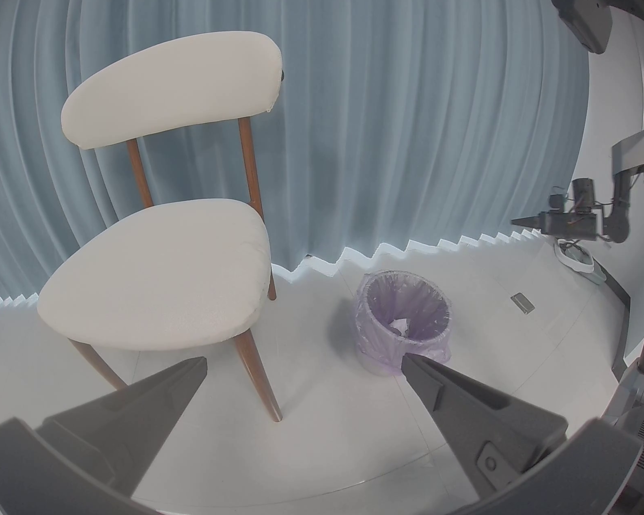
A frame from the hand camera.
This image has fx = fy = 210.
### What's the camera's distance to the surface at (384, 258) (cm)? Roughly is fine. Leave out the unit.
104

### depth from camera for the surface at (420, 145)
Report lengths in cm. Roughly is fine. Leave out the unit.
75

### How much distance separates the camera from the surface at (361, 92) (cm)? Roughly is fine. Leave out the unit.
59

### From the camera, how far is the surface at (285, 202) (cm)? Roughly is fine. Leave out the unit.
69

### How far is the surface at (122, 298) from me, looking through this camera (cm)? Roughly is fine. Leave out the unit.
19

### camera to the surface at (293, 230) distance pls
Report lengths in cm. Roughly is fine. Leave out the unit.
78

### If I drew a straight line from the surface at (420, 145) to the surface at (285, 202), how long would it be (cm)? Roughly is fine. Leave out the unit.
59

